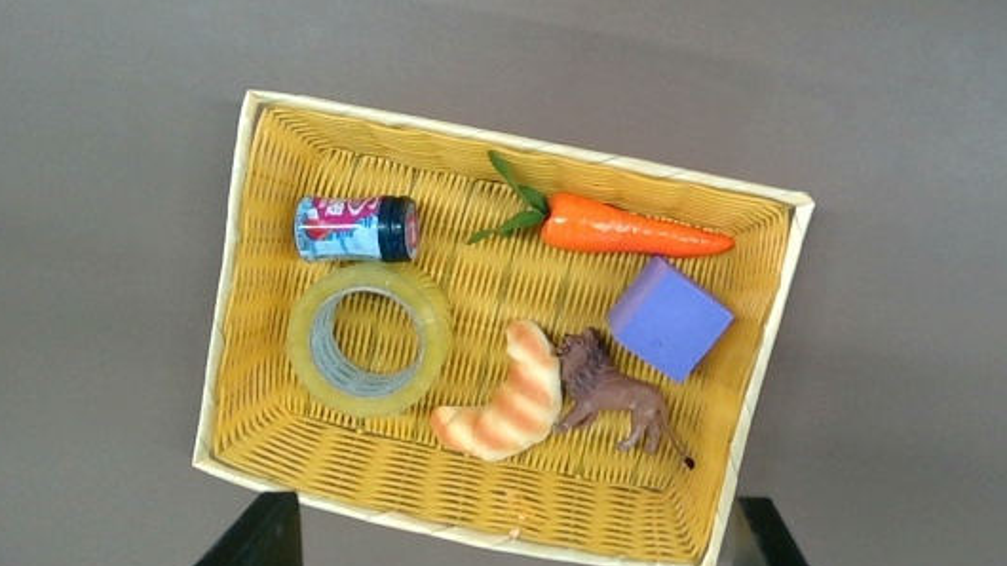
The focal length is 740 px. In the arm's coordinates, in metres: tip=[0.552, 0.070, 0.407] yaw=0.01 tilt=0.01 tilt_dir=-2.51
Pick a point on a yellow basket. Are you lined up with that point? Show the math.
Yellow basket: pixel (582, 500)
Spot straight below the gripper: (557, 260)
Gap right in the picture ≈ 0.016 m
Gap up in the picture ≈ -0.185 m
Picture right, in the arm's axes = (cos(yaw), sin(yaw)) = (cos(0.01), sin(0.01)) = (1.000, 0.010)
Picture up, in the arm's axes = (-sin(yaw), cos(yaw)) = (-0.010, 1.000)
Move = gap right × picture right + gap up × picture up = 0.016 × (1.000, 0.010) + (-0.185) × (-0.010, 1.000) = (0.018, -0.185) m
New position = tip + move = (0.552, 0.070) + (0.018, -0.185) = (0.570, -0.115) m
Distance to move = √(0.018² + (-0.185)²) = 0.186 m
Lined up (within 0.02 m)? 0.186 ≥ 0.02, so no
